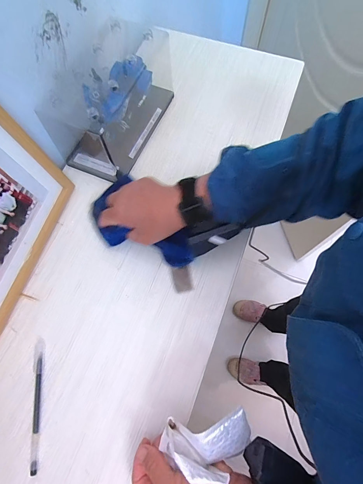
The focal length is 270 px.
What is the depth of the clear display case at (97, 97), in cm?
44.7
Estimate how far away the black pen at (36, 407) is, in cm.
33.9
